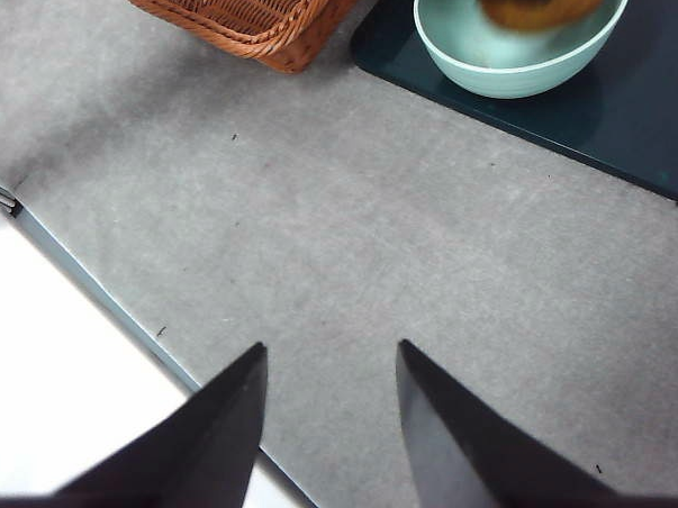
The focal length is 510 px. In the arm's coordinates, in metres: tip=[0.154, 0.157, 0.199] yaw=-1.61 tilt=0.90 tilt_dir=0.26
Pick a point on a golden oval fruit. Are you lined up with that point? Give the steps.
Golden oval fruit: pixel (545, 2)
Going straight down, the gripper lands at: (444, 435)
Offset right in the image ≈ 0.090 m
Offset up in the image ≈ 0.229 m
Image right, in the arm's axes = (cos(yaw), sin(yaw)) = (cos(-1.61), sin(-1.61)) = (-0.039, -0.999)
Image up, in the arm's axes = (-sin(yaw), cos(yaw)) = (0.999, -0.039)
Move = offset right × image right + offset up × image up = 0.090 × (-0.039, -0.999) + 0.229 × (0.999, -0.039) = (0.225, -0.099) m
Goal = tip + move = (0.154, 0.157) + (0.225, -0.099) = (0.379, 0.058) m
Length of the move = √(0.225² + (-0.099)²) = 0.246 m
Lined up (within 0.02 m)? 0.246 ≥ 0.02, so no
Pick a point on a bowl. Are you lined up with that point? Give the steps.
Bowl: pixel (523, 53)
Going straight down, the gripper lands at: (444, 435)
Offset right in the image ≈ 0.079 m
Offset up in the image ≈ 0.238 m
Image right, in the arm's axes = (cos(yaw), sin(yaw)) = (cos(-1.61), sin(-1.61)) = (-0.039, -0.999)
Image up, in the arm's axes = (-sin(yaw), cos(yaw)) = (0.999, -0.039)
Move = offset right × image right + offset up × image up = 0.079 × (-0.039, -0.999) + 0.238 × (0.999, -0.039) = (0.235, -0.088) m
Goal = tip + move = (0.154, 0.157) + (0.235, -0.088) = (0.389, 0.069) m
Length of the move = √(0.235² + (-0.088)²) = 0.251 m
Lined up (within 0.02 m)? 0.251 ≥ 0.02, so no
